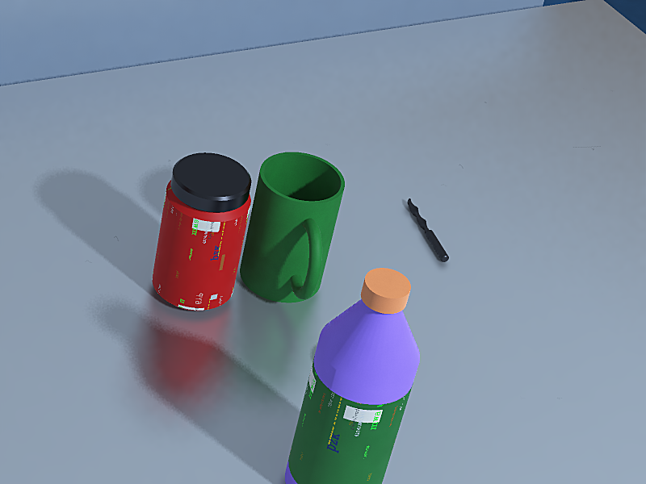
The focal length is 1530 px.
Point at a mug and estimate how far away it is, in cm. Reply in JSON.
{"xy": [291, 226], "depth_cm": 118.5}
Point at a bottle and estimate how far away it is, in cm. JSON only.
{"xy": [357, 389], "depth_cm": 98.7}
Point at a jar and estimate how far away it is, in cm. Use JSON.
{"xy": [202, 231], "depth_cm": 114.8}
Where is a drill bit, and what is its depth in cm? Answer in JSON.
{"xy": [429, 233], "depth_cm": 133.2}
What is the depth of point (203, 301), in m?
1.19
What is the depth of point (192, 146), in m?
1.38
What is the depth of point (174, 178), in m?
1.15
